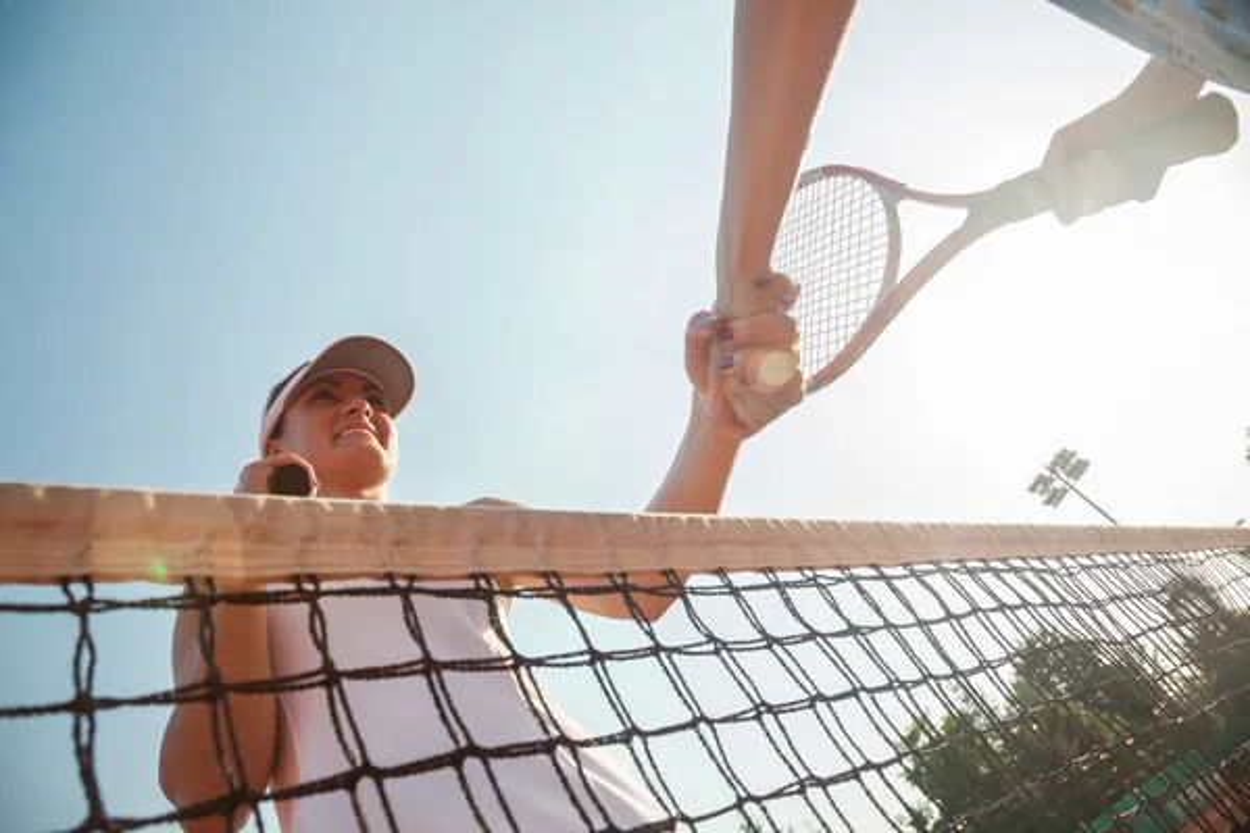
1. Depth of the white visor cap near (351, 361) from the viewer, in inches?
approx. 44.5 inches
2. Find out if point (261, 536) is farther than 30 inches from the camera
nope
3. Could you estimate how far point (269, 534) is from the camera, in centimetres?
approx. 53.2 centimetres
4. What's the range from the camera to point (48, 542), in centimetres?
approx. 45.7 centimetres
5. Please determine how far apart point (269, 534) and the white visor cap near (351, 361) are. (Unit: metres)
approx. 0.631 metres
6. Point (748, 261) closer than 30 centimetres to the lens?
nope
